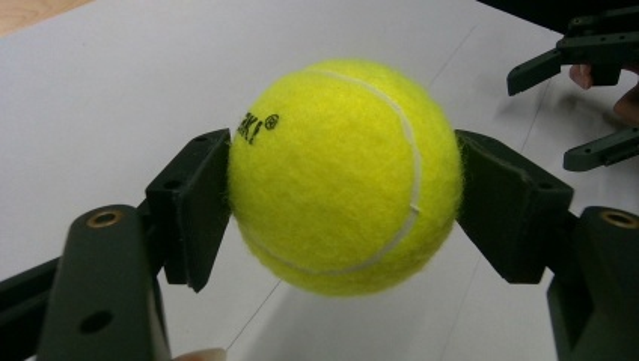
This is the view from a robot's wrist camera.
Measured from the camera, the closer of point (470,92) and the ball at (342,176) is the ball at (342,176).
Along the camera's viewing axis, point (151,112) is 24.0 centimetres out.
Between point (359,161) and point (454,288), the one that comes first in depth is point (359,161).
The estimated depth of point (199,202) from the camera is 7.7 centimetres.
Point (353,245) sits 6.5 centimetres from the camera.
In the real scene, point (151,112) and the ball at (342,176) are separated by 22.5 centimetres, point to point.
